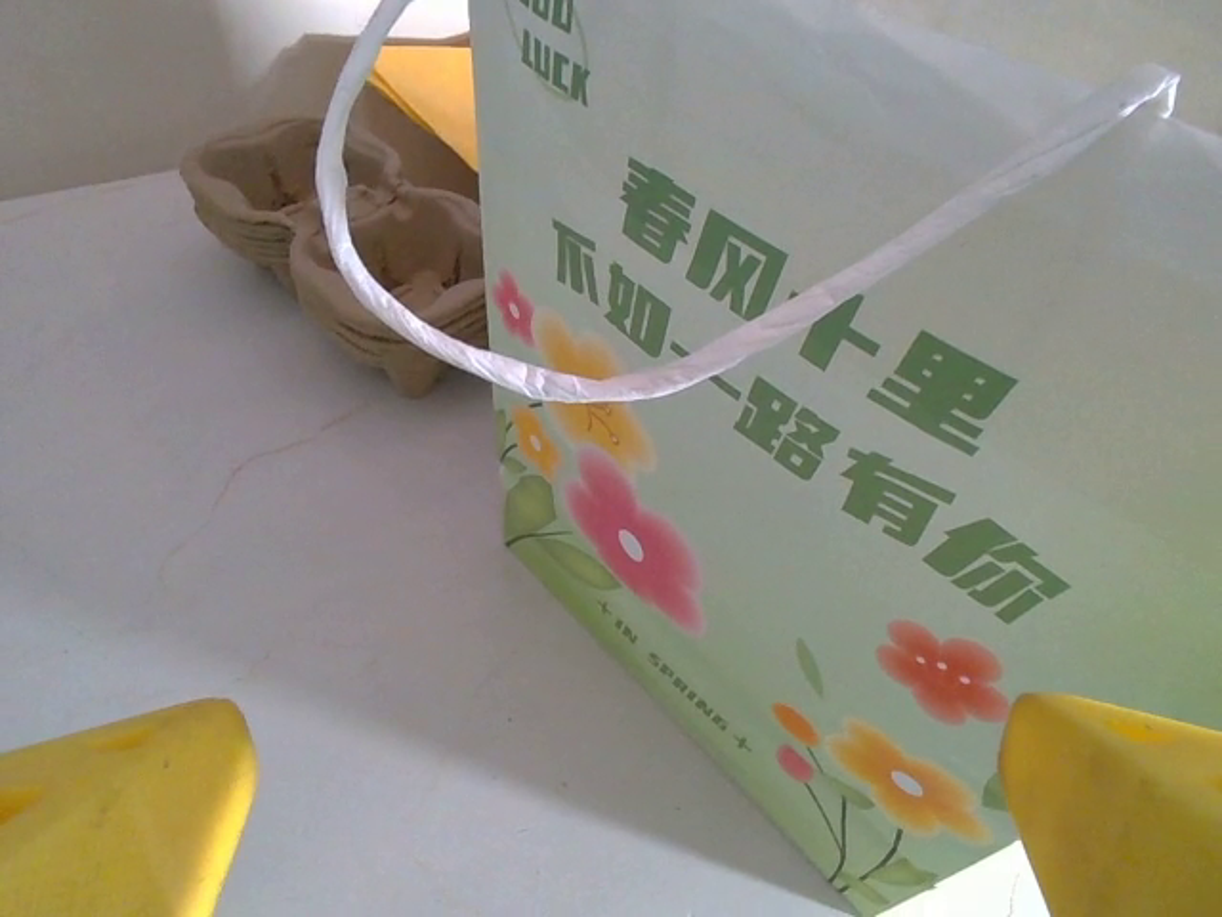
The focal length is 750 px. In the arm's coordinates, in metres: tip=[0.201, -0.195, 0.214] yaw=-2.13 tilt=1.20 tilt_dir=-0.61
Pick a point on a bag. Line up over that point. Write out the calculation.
Bag: at (913, 497)
Going straight down, the gripper lands: below the image
Error right in the image: about 0.057 m
Error up in the image: about 0.052 m
Image right, in the arm's axes = (cos(yaw), sin(yaw)) = (cos(-2.13), sin(-2.13)) = (-0.531, -0.848)
Image up, in the arm's axes = (-sin(yaw), cos(yaw)) = (0.848, -0.531)
Move = error right * image right + error up * image up = 0.057 * (-0.531, -0.848) + 0.052 * (0.848, -0.531) = (0.014, -0.076) m
Goal = tip + move = (0.201, -0.195) + (0.014, -0.076) = (0.215, -0.271) m
Length of the move = sqrt(0.014^2 + (-0.076)^2) = 0.077 m
Lined up to begin with (within 0.02 m)? 0.077 >= 0.02, so no
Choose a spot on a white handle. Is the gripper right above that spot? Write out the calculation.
White handle: at (1152, 85)
Going straight down, the gripper lands: below the image
Error right in the image: about 0.054 m
Error up in the image: about 0.050 m
Image right, in the arm's axes = (cos(yaw), sin(yaw)) = (cos(-2.13), sin(-2.13)) = (-0.531, -0.848)
Image up, in the arm's axes = (-sin(yaw), cos(yaw)) = (0.848, -0.531)
Move = error right * image right + error up * image up = 0.054 * (-0.531, -0.848) + 0.050 * (0.848, -0.531) = (0.014, -0.072) m
Goal = tip + move = (0.201, -0.195) + (0.014, -0.072) = (0.215, -0.267) m
Length of the move = sqrt(0.014^2 + (-0.072)^2) = 0.073 m
Lined up (within 0.02 m)? 0.073 >= 0.02, so no
